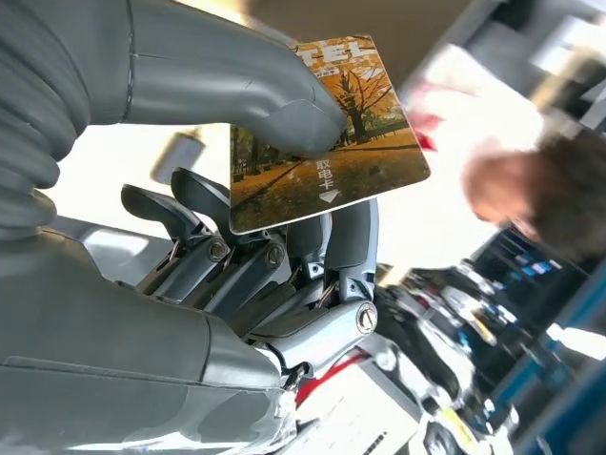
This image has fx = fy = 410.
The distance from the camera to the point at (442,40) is 0.31m.
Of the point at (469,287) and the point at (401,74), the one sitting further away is the point at (469,287).
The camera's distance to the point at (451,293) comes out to 4.37m.
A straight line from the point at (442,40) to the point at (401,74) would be 0.04m long.
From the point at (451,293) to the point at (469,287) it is 0.21m.
